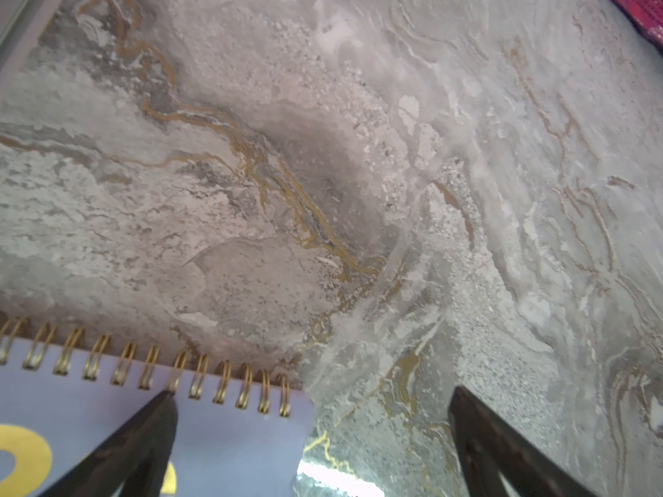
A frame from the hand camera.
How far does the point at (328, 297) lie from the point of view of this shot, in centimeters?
about 12.6 centimeters
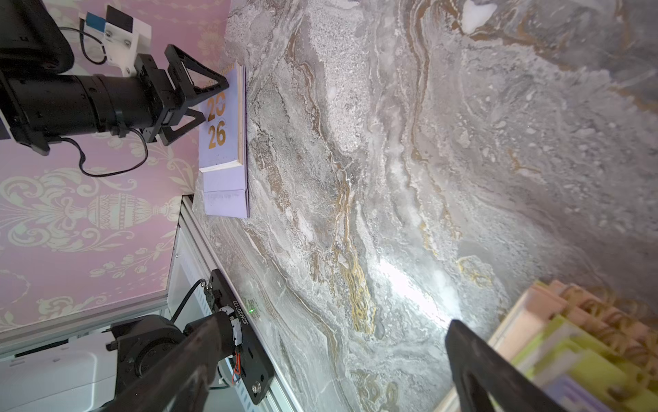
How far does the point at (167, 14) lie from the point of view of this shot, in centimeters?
about 37.1 centimeters
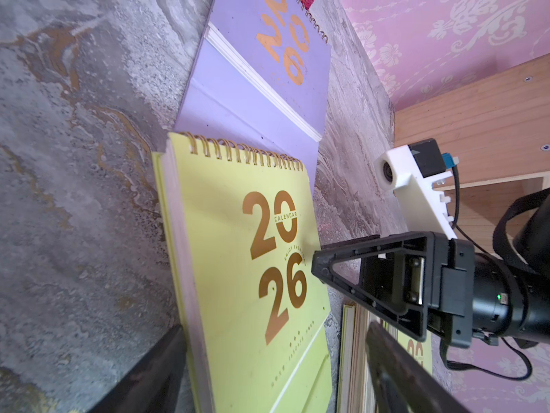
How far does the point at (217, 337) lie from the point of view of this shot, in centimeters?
about 10.2 centimeters
